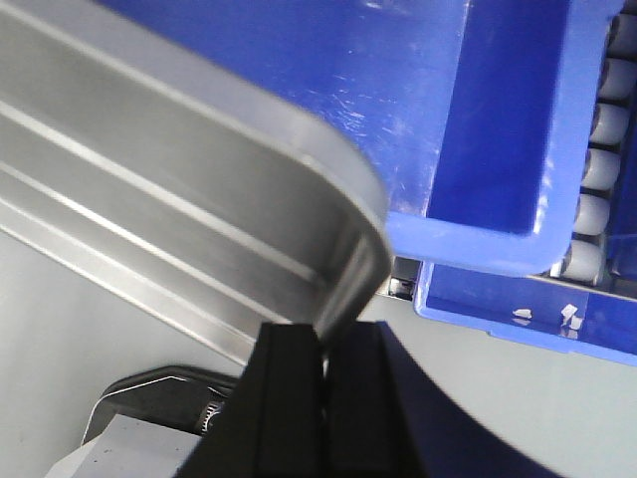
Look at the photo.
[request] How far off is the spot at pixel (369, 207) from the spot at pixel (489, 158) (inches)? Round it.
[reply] About 8 inches
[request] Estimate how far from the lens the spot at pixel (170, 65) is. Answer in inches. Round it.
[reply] About 4 inches
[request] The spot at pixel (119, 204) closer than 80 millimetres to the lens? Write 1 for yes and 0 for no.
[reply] 0
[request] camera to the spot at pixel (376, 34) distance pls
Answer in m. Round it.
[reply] About 0.38 metres
